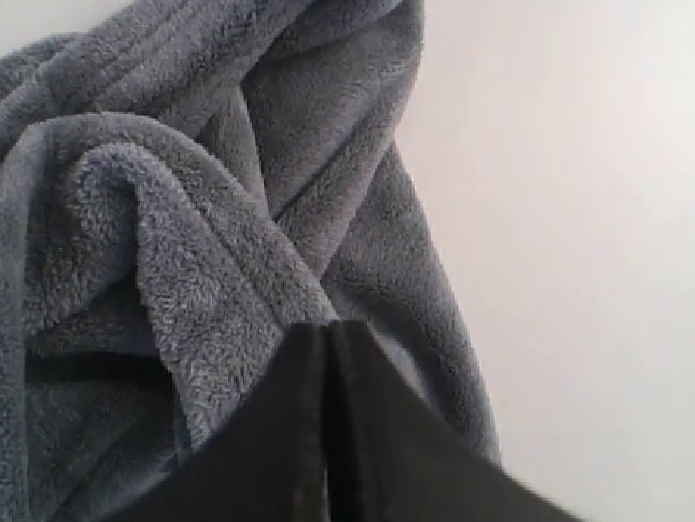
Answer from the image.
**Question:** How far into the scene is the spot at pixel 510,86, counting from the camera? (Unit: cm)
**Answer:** About 32.7 centimetres.

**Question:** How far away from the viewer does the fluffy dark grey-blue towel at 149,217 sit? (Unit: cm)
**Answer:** About 23.2 centimetres.

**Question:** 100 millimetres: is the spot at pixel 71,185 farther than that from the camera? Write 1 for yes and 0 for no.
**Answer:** 1

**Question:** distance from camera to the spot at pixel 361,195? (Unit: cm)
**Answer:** About 28.9 centimetres.

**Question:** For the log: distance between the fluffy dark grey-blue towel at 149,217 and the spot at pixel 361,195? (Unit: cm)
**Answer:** About 9.1 centimetres.

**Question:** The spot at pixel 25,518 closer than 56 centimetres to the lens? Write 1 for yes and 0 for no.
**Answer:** 1

